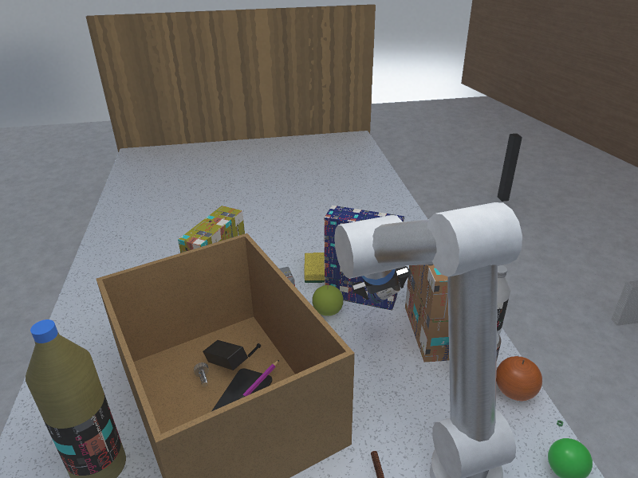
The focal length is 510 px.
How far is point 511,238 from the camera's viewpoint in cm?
64.9

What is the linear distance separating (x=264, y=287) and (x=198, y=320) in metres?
0.174

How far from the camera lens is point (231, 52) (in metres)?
1.901

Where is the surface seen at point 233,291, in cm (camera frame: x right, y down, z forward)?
(-18.4, 11.2, 110.4)

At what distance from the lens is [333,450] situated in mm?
868

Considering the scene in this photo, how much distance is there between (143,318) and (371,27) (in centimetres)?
143.2

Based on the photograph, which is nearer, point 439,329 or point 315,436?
point 315,436

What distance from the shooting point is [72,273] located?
1.323m

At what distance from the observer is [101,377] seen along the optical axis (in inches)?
40.39

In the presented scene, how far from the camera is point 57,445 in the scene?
0.771 metres

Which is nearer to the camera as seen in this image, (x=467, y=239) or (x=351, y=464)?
(x=467, y=239)

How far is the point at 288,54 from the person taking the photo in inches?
76.33

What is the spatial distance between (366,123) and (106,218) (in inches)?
43.54

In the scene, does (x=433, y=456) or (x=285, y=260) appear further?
(x=285, y=260)

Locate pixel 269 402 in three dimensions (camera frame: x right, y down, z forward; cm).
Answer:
(-6.9, 23.1, 72.3)

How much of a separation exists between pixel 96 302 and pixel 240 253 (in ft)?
1.373

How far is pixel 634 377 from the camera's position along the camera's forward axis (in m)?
2.214
